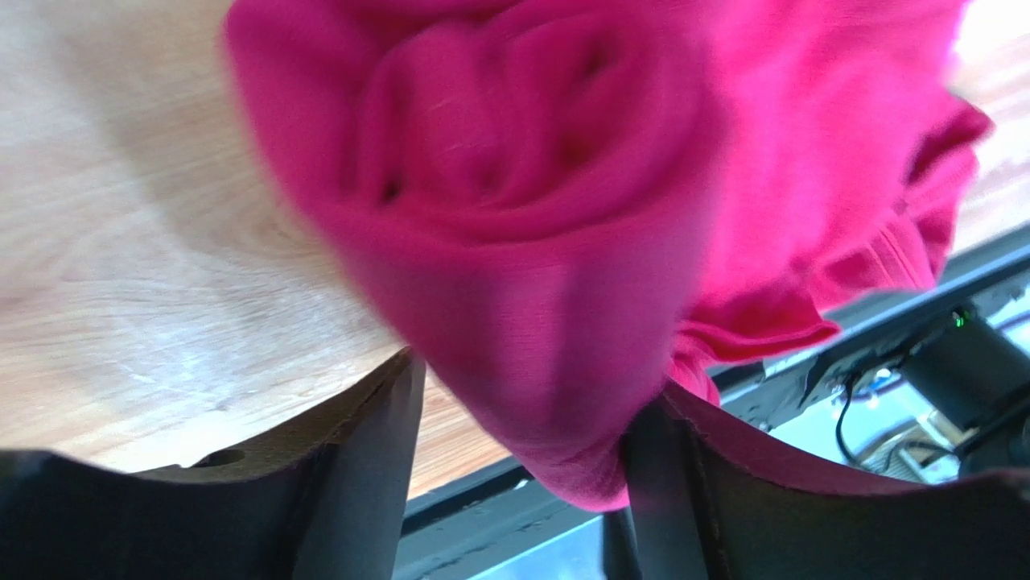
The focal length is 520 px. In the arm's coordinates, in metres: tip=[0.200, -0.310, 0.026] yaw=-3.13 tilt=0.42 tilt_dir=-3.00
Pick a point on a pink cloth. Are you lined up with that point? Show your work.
Pink cloth: at (606, 180)
Where the gripper would land: (519, 361)
Gap right in the picture: about 0.011 m
Gap up in the picture: about 0.068 m
Picture right, in the arm's axes = (cos(yaw), sin(yaw)) = (cos(-3.13), sin(-3.13)) = (-1.000, -0.012)
Picture up, in the arm's axes = (-sin(yaw), cos(yaw)) = (0.012, -1.000)
Move = gap right * picture right + gap up * picture up = 0.011 * (-1.000, -0.012) + 0.068 * (0.012, -1.000) = (-0.010, -0.068) m
Target = tip + move = (0.200, -0.310) + (-0.010, -0.068) = (0.190, -0.378) m
Distance to move = sqrt((-0.010)^2 + (-0.068)^2) = 0.069 m
Lined up (within 0.02 m)? 0.069 >= 0.02, so no
